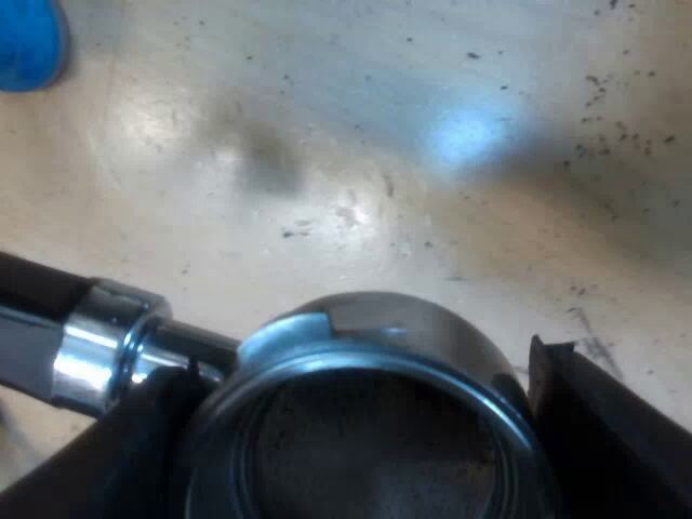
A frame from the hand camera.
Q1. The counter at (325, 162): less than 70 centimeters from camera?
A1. yes

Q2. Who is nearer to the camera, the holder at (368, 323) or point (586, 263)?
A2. I'd say the holder at (368, 323).

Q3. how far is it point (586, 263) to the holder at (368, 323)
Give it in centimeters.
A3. It comes to 16.9 centimeters.

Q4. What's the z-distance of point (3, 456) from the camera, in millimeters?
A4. 365 millimeters from the camera.

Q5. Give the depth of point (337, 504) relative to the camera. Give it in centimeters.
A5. About 12.7 centimeters.

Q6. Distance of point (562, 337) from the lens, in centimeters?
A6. That's 26.1 centimeters.

